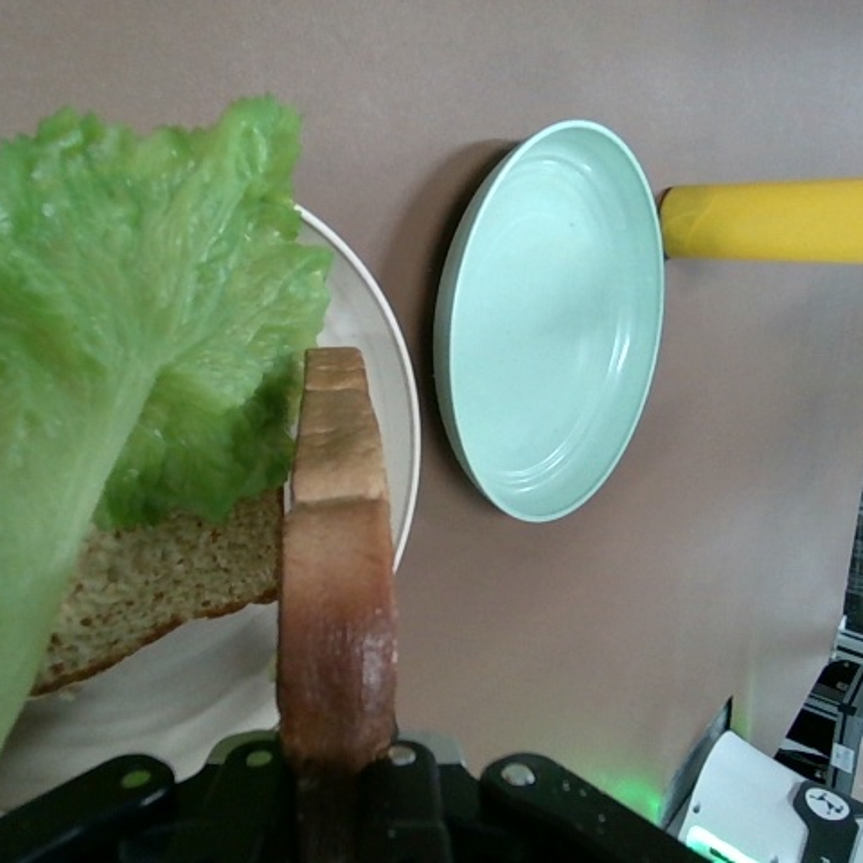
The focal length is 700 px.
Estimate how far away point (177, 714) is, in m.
0.24
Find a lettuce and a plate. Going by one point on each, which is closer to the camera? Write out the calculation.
Lettuce: at (141, 283), depth ≈ 16.6 cm
Plate: at (549, 306), depth ≈ 37.9 cm
Comparison: 16.6 < 37.9
Answer: lettuce
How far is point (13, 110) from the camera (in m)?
0.19
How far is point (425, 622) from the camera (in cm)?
36.1
